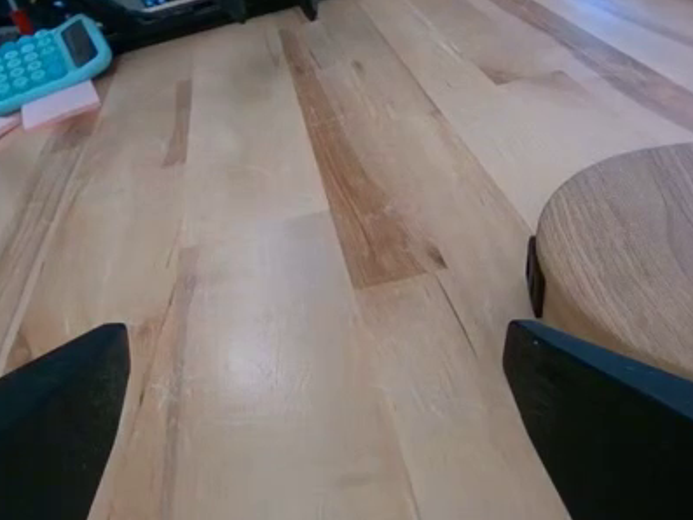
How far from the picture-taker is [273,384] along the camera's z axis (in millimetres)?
248

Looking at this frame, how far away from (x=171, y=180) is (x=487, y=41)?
293mm

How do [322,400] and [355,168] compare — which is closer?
[322,400]

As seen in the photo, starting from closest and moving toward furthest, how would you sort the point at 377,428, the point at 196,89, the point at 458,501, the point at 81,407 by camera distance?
the point at 81,407, the point at 458,501, the point at 377,428, the point at 196,89

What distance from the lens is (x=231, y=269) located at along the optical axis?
12.33 inches

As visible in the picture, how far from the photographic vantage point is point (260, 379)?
0.25 meters

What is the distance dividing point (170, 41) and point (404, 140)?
43.5cm

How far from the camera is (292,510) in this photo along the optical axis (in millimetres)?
204

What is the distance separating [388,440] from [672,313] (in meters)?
0.11

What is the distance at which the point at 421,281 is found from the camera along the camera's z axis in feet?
0.93

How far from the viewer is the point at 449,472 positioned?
0.21 meters

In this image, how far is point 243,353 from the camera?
0.27 m

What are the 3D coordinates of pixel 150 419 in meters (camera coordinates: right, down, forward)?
(-0.087, 0.071, 0.243)

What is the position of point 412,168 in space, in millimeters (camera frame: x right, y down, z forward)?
(40, -57, 361)

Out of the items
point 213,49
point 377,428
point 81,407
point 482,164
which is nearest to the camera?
point 81,407

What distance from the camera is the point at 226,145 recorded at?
17.02 inches

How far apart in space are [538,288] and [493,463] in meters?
0.07

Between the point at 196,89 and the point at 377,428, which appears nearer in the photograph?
the point at 377,428

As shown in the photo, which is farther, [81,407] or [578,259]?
[578,259]

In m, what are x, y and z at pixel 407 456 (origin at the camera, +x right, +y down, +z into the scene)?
(0.022, 0.073, 0.215)

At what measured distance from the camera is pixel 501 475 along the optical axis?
0.20 meters

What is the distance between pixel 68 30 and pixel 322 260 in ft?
1.76

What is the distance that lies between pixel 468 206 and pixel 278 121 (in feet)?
0.63
